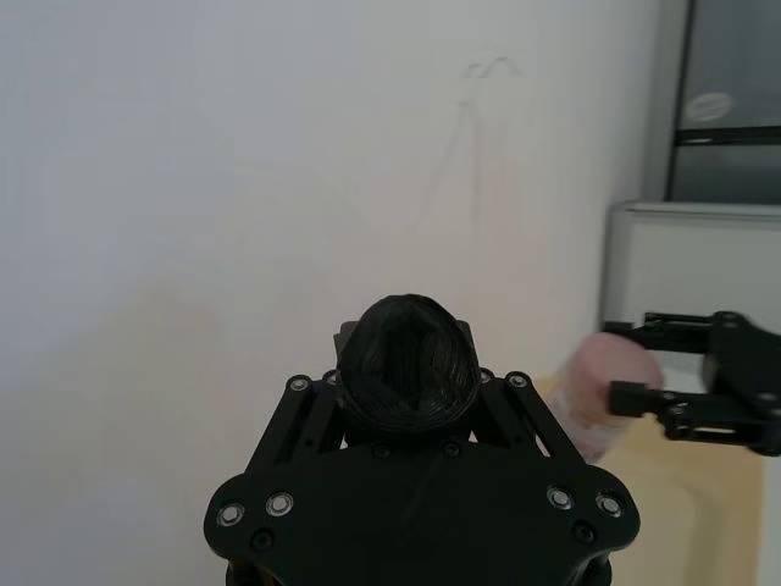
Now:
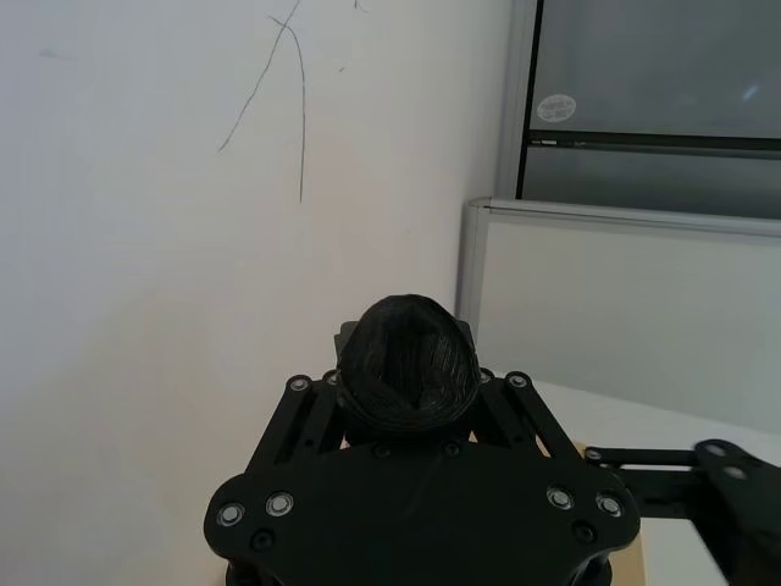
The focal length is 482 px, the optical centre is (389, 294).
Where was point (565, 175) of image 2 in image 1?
[720, 172]
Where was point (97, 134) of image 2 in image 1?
[367, 211]
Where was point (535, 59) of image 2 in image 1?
[686, 60]
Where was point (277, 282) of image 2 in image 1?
[458, 289]
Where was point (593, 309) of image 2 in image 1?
[747, 306]
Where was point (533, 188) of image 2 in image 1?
[686, 189]
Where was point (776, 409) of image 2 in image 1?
out of view
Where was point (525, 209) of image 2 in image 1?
[671, 211]
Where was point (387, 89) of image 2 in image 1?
[537, 130]
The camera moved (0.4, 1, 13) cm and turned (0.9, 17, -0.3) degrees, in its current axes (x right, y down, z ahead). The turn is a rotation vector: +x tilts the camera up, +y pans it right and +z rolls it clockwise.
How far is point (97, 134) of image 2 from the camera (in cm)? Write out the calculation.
Same point in image 1: (367, 211)
Lens distortion: small
With the camera's turn undone = (367, 211) rotated by (-0.9, -17, 0.3) degrees = (218, 214)
Disparity in x = 218 - 97 = 121 px
Pixels from centre = 218 - 389 = -171 px
Depth = (focal length * move right - pixels from centre * move ahead) / disparity = (482 * 0.4 - (-171) * 13) / 121 = (192.8 - (-2223)) / 121 = 2415.8 / 121 = 20.0 cm
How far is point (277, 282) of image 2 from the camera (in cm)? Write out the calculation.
Same point in image 1: (458, 289)
Lens distortion: small
With the camera's turn undone = (458, 289) rotated by (-0.9, -17, 0.3) degrees = (314, 297)
Disparity in x = 314 - 277 = 37 px
Pixels from centre = 314 - 389 = -75 px
Depth = (focal length * move right - pixels from centre * move ahead) / disparity = (482 * 0.4 - (-75) * 13) / 37 = (192.8 - (-975)) / 37 = 1167.8 / 37 = 31.6 cm
